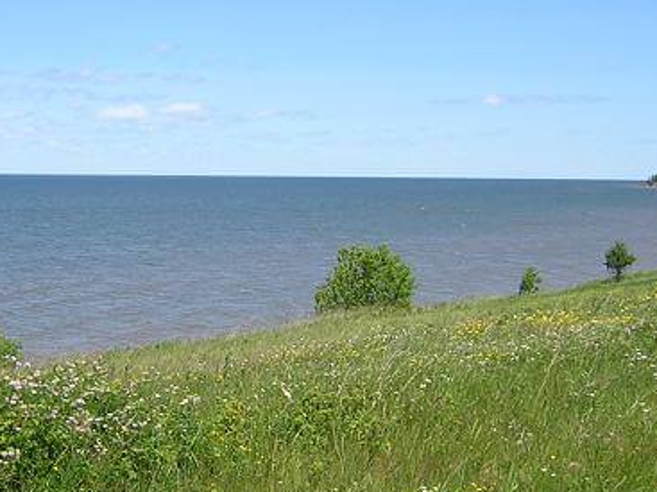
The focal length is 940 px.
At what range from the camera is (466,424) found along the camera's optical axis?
733 cm

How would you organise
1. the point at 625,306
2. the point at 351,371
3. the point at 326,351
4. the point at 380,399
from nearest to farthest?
the point at 380,399, the point at 351,371, the point at 326,351, the point at 625,306

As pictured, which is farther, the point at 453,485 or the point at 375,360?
the point at 375,360

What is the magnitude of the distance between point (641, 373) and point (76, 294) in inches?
1724

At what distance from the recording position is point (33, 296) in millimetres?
49234

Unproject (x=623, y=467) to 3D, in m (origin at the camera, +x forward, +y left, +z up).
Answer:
(6.11, -1.86, -1.40)

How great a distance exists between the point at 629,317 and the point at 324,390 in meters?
7.88

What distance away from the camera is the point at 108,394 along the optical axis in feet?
24.2

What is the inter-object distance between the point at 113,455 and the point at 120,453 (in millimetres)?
62

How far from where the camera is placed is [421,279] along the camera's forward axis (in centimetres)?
5879

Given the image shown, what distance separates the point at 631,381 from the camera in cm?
878

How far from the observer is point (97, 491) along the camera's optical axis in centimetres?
591

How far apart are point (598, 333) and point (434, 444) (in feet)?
19.4

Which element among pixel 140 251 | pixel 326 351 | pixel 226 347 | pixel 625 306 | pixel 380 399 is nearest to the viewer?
pixel 380 399

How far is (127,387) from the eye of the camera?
8305 mm

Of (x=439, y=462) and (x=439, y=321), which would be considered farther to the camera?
(x=439, y=321)

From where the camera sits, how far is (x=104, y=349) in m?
32.0

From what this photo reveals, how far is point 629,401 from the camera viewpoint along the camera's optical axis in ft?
25.7

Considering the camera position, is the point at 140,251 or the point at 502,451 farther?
the point at 140,251

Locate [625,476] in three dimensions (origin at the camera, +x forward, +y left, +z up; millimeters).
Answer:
(5936, -1816, -1411)

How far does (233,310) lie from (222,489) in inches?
1548

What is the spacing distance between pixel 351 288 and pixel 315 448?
2917 cm

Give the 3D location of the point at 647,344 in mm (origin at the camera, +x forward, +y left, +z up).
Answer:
(10754, -3554, -1094)
